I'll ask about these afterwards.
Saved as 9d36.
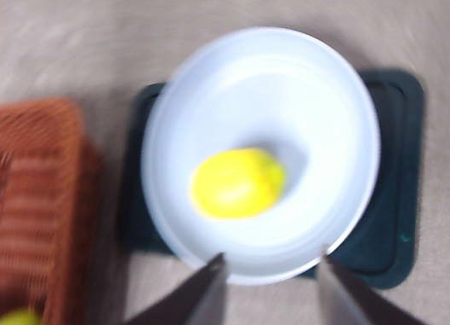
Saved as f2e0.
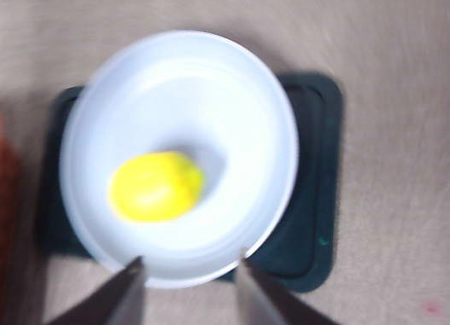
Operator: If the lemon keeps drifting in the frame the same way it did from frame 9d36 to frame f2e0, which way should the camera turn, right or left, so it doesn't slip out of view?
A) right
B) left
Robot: B
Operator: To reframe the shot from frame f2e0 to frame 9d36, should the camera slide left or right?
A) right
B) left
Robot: B
